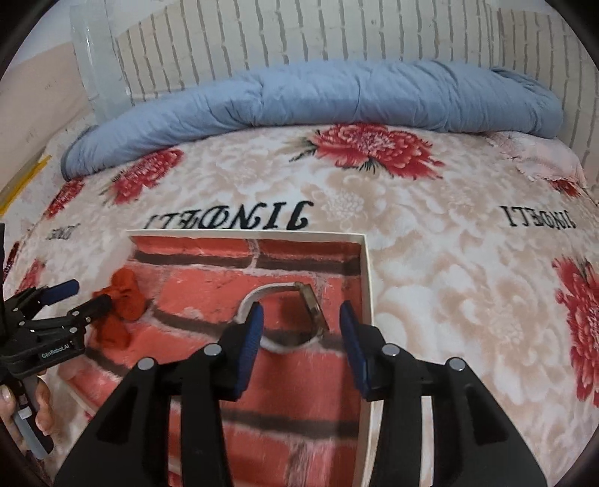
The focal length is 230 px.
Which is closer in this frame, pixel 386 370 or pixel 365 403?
pixel 386 370

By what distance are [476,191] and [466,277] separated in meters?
0.197

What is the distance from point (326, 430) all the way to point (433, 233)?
0.773ft

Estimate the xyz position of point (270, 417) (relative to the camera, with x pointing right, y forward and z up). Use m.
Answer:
(-0.024, 0.145, -0.136)

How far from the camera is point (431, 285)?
0.656 ft

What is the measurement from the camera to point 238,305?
21.6cm

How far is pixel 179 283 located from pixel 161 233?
0.246ft

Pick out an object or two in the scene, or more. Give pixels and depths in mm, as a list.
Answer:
- plush cream blanket (430, 270): 209 mm
- shallow white tray (369, 284): 186 mm
- watch (295, 314): 206 mm
- rolled blue quilt (318, 97): 471 mm

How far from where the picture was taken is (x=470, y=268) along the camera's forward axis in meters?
0.205

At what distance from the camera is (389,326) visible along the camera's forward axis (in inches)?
7.28

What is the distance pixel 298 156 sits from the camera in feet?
1.340

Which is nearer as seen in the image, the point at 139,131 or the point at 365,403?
the point at 365,403

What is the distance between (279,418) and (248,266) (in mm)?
159

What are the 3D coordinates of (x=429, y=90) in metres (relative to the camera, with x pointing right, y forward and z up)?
(0.330, 0.418, 0.396)

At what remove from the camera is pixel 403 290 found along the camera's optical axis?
205mm

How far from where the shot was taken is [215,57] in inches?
26.83

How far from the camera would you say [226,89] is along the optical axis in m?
0.503

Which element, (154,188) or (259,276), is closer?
(259,276)
